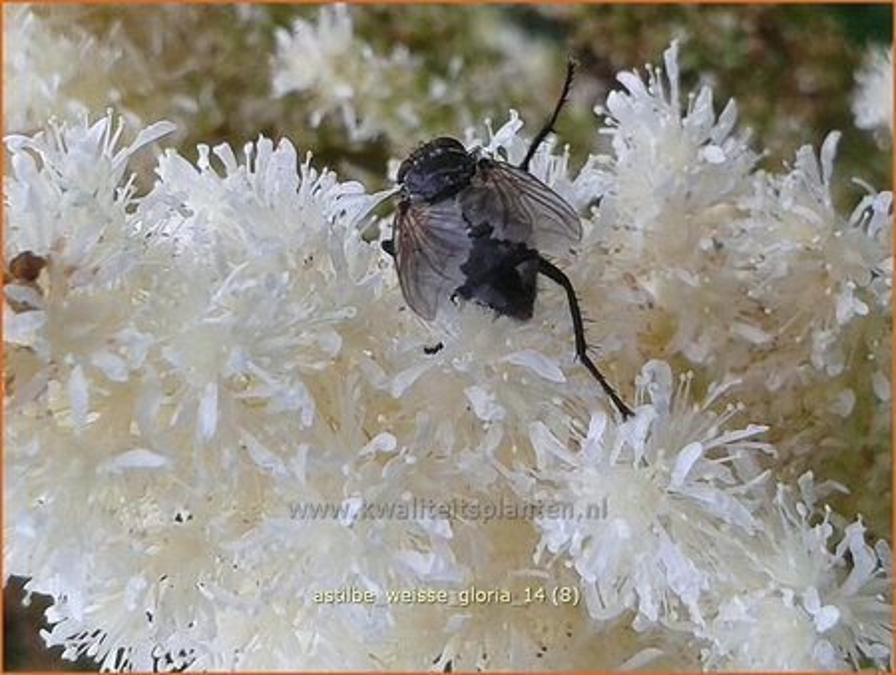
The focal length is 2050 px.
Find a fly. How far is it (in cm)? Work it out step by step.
Pixel: (482, 231)
Opposite edges: (415, 152), (630, 415)
Apparent size = sqrt((630 - 415)**2 + (415 - 152)**2) = 340 px
Physical size ~ 1.3 cm
Distance from the camera = focal length * physical size / apparent size = 2050 * 1.3 / 340 = 7.8 cm
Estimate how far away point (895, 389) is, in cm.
8.9
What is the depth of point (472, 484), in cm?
8.1
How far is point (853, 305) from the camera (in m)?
0.088
